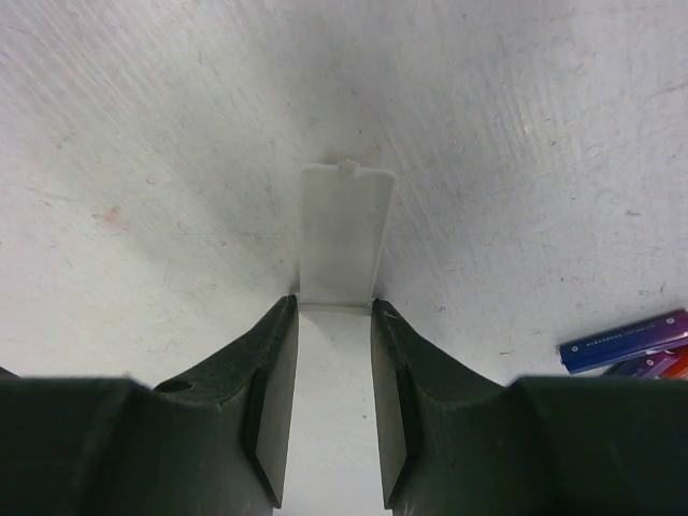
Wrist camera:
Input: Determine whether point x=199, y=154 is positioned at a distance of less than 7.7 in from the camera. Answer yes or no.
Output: yes
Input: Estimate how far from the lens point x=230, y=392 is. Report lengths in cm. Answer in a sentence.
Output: The depth of point x=230, y=392 is 6.9 cm.
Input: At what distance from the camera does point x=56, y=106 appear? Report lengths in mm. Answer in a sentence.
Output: The distance between the lens and point x=56, y=106 is 107 mm.
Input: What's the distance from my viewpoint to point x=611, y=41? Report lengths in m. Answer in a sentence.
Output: Along the camera's viewing axis, point x=611, y=41 is 0.088 m out.
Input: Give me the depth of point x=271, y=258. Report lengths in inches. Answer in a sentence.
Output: Along the camera's viewing axis, point x=271, y=258 is 5.5 in out.
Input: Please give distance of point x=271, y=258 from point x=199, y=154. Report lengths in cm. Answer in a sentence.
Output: A straight line from point x=271, y=258 to point x=199, y=154 would be 4.1 cm long.
